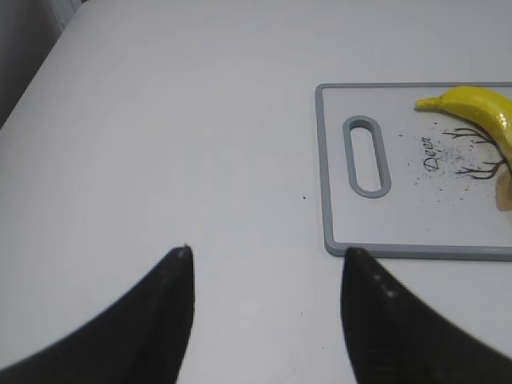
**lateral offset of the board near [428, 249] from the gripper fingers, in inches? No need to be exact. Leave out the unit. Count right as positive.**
+6

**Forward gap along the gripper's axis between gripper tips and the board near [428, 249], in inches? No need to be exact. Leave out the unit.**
8

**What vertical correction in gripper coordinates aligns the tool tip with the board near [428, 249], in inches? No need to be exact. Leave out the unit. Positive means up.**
-5

